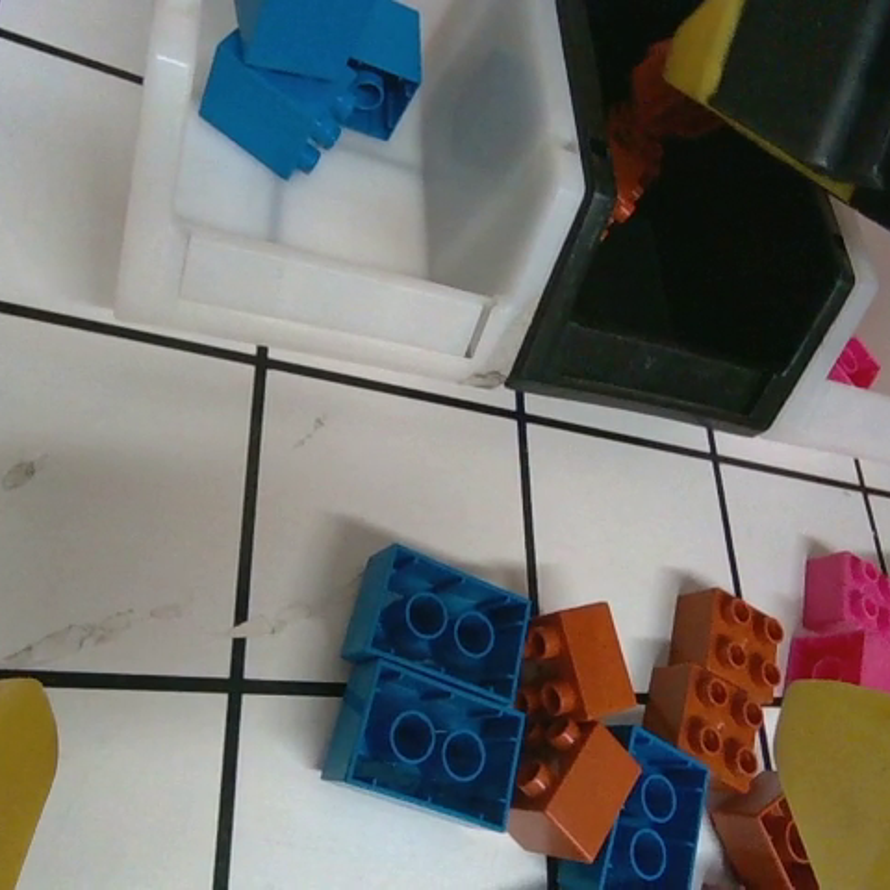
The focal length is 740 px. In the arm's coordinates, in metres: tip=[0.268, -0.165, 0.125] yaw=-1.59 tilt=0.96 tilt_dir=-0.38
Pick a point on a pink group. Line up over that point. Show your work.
Pink group: at (879, 603)
Spot straight below the gripper: (202, 743)
Gap right in the picture ~ 0.264 m
Gap up in the picture ~ 0.057 m
Picture right, in the arm's axes = (cos(yaw), sin(yaw)) = (cos(-1.59), sin(-1.59)) = (-0.019, -1.000)
Picture up, in the arm's axes = (-sin(yaw), cos(yaw)) = (1.000, -0.019)
Move = gap right * picture right + gap up * picture up = 0.264 * (-0.019, -1.000) + 0.057 * (1.000, -0.019) = (0.052, -0.265) m
New position = tip + move = (0.268, -0.165) + (0.052, -0.265) = (0.320, -0.430) m
Distance to move = sqrt(0.052**2 + (-0.265)**2) = 0.270 m
Lined up before the move (within 0.02 m)? 0.270 >= 0.02, so no
